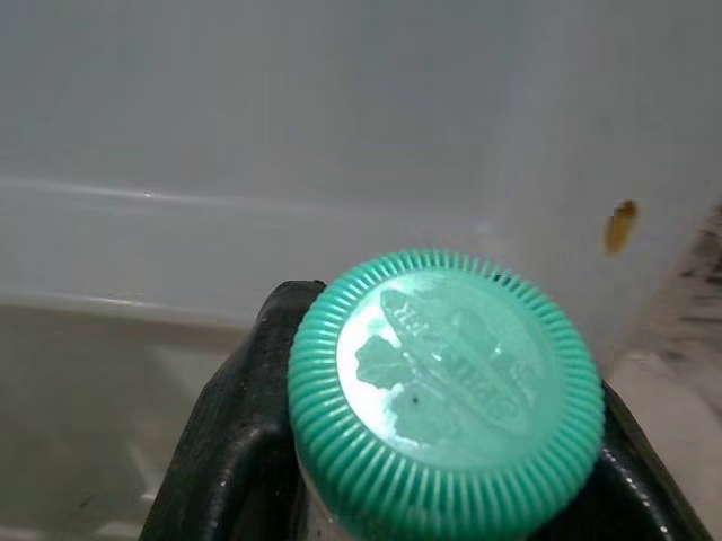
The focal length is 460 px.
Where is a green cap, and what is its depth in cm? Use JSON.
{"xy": [445, 388], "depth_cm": 5.9}
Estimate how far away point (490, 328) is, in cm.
6.3
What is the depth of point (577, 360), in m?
0.062
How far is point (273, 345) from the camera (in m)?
0.067
